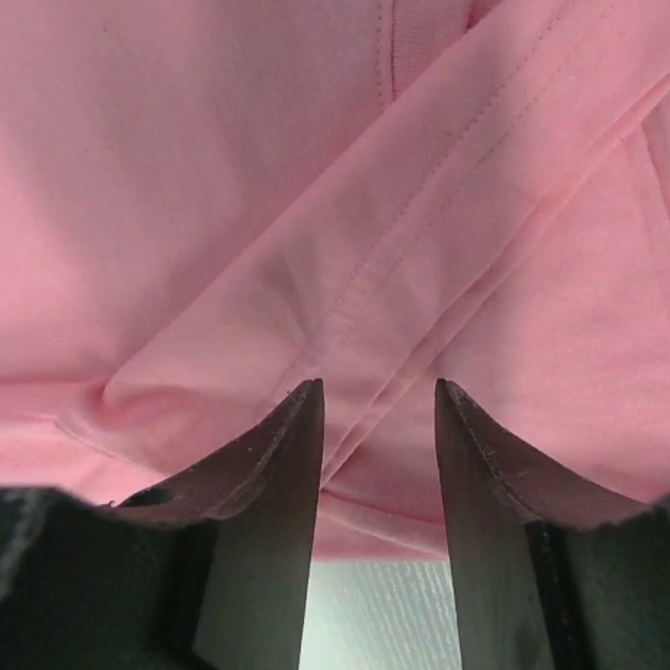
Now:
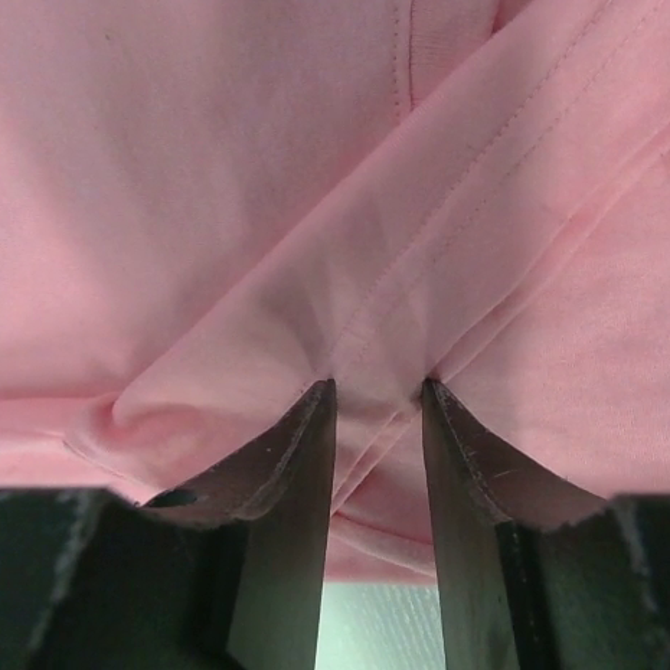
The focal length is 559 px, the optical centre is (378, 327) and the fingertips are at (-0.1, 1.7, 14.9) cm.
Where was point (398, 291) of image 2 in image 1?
[383, 270]
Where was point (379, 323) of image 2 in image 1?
[365, 302]
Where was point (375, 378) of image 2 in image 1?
[360, 356]
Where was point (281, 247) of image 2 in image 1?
[272, 227]
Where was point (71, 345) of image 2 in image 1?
[61, 331]
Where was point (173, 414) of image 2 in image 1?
[165, 395]
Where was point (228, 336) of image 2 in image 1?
[219, 317]
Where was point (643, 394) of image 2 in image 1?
[611, 365]
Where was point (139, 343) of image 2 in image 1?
[129, 328]
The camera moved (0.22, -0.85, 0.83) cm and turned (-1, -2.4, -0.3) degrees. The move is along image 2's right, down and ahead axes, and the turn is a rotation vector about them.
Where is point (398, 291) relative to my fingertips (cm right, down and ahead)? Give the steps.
Match in image 1: (383, 270)
Lens distortion: small
Without the rotation = (383, 270) rotated by (1, 2.4, 0.3) degrees = (407, 260)
Shift in y = 260 − 291 = -31 px
Pixels from centre = 260 − 327 = -67 px
Depth = (focal length × move down − pixels from centre × move ahead) ÷ shift = (559 × (-0.85) − (-67) × 0.83) ÷ (-31) = (-475.15 − (-55.61)) ÷ (-31) = -419.54 ÷ (-31) = 13.5 cm
Right of the camera = (x − centre x) × depth ÷ focal length = (398 − 378) × 13.5 ÷ 559 = 0.5 cm
Down from the camera = (y − centre y) × depth ÷ focal length = (291 − 327) × 13.5 ÷ 559 = -0.9 cm
Offset = (right, down, depth) − fingertips = (0.5, -0.9, 13.5) − (-0.1, 1.7, 14.9) = (0.6, -2.6, -1.4) cm
Between the fingers? no
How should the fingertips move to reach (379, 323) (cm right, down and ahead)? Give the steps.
Match in image 1: (365, 302)
Lens distortion: small
Without the rotation = (365, 302) rotated by (1, 2.4, 0.3) degrees = (389, 292)
Shift in y = 292 − 323 = -31 px
Pixels from centre = 292 − 327 = -35 px
Depth = (focal length × move down − pixels from centre × move ahead) ÷ shift = (559 × (-0.85) − (-35) × 0.83) ÷ (-31) = (-475.15 − (-29.05)) ÷ (-31) = -446.1 ÷ (-31) = 14.4 cm
Right of the camera = (x − centre x) × depth ÷ focal length = (379 − 378) × 14.4 ÷ 559 = 0.0 cm
Down from the camera = (y − centre y) × depth ÷ focal length = (323 − 327) × 14.4 ÷ 559 = -0.1 cm
Offset = (right, down, depth) − fingertips = (0.0, -0.1, 14.4) − (-0.1, 1.7, 14.9) = (0.1, -1.8, -0.5) cm
Between the fingers? maybe
